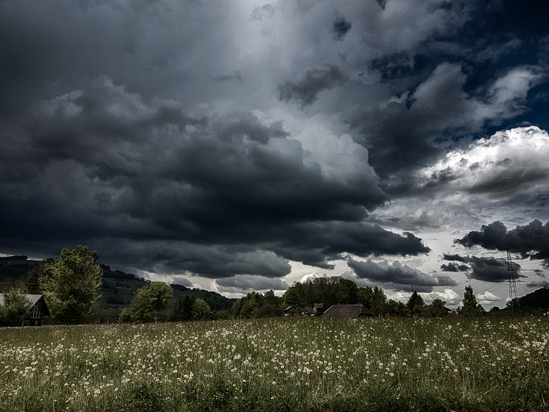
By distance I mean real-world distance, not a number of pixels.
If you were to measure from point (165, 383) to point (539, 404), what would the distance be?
263 inches

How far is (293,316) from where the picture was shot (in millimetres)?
17547

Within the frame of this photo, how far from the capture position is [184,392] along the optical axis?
5.80 metres

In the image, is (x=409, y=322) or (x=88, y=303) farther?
(x=88, y=303)

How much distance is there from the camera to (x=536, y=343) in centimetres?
838

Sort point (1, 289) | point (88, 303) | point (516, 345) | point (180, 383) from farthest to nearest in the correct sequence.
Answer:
point (1, 289), point (88, 303), point (516, 345), point (180, 383)

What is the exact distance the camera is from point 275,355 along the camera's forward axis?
8.43 meters

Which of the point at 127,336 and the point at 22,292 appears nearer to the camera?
the point at 127,336

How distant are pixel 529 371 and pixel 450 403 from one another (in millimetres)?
2748

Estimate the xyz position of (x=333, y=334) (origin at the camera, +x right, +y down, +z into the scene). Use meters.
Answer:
(2.05, 4.46, 11.46)

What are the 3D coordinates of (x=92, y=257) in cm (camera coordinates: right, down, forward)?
(-2732, 778, 4934)

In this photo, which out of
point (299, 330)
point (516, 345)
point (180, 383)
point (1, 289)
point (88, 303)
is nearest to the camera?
point (180, 383)

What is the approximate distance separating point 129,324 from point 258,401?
16087mm

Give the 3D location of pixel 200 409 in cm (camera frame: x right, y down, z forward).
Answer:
(-117, 325, 525)

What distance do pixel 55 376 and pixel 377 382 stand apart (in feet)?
23.8

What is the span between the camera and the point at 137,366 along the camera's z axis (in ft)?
26.5

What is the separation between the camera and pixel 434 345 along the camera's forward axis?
898 cm

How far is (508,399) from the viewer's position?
19.0 ft

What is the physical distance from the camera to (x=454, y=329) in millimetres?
11297

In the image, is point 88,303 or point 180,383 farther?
point 88,303

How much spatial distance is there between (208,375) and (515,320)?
41.3 feet

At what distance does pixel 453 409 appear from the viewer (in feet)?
17.7

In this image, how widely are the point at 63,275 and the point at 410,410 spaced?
52.2 metres
